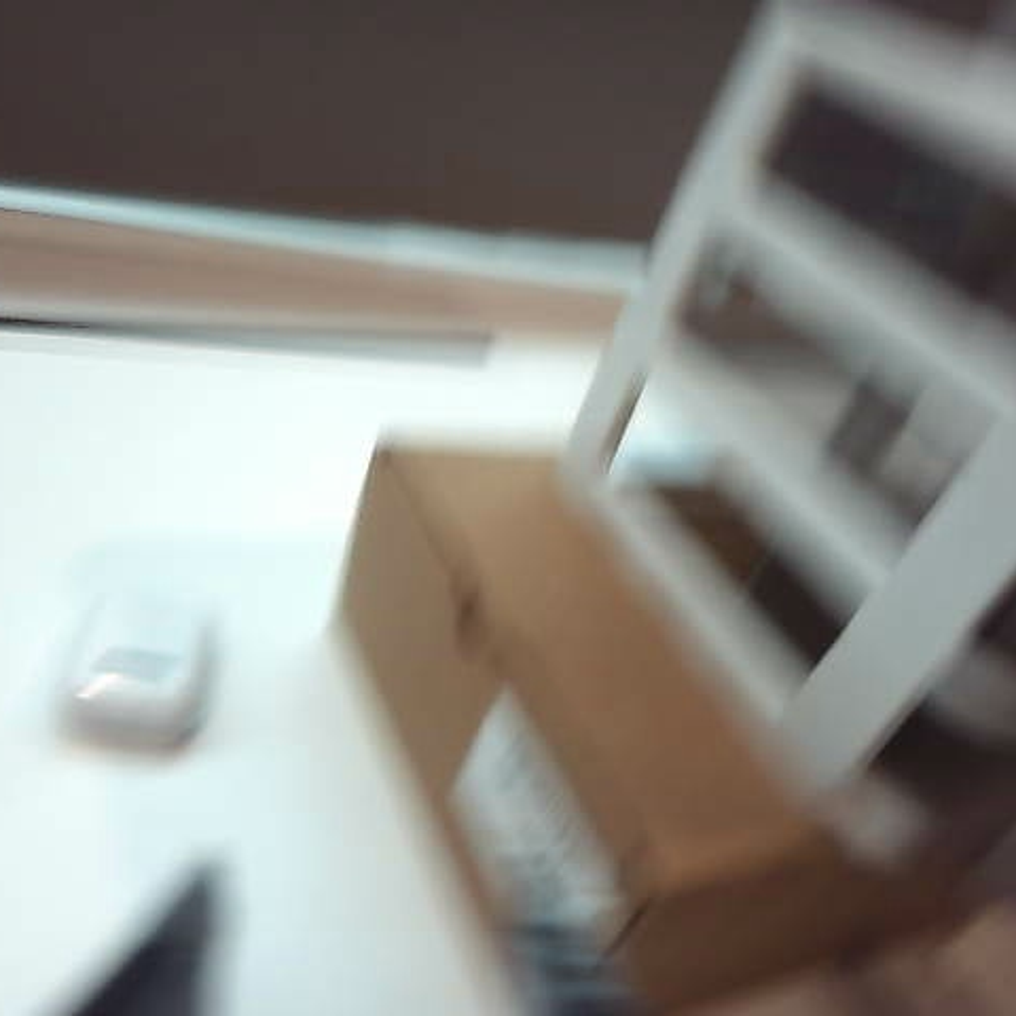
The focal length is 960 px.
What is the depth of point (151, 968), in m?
0.080
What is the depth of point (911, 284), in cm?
20.9
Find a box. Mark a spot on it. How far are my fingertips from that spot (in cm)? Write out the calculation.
Where the fingertips would meet: at (368, 895), depth ≈ 9.5 cm
Box: at (509, 640), depth ≈ 24.7 cm
Ahead = object depth − fingertip depth = 24.7 − 9.5 = 15.2 cm
Right of the fingertips ≈ 2.1 cm
Down from the fingertips ≈ -0.4 cm
Total distance = √(ahead² + right² + down²) = √(15.2² + 2.1² + (-0.4)²) = 15.3 cm
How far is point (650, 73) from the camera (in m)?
0.636
